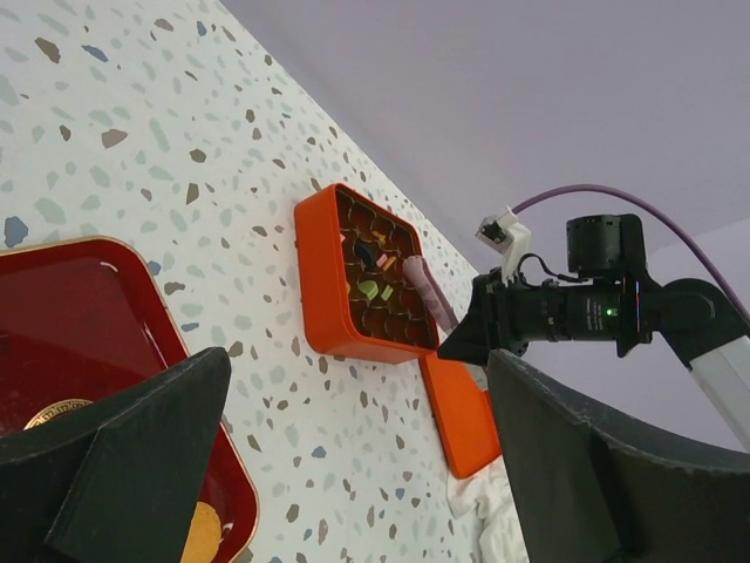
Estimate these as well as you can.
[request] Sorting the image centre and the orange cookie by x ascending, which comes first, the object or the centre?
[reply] the object
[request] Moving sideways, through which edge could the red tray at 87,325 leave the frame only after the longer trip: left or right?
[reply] right
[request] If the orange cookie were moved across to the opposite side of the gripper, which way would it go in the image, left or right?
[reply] right
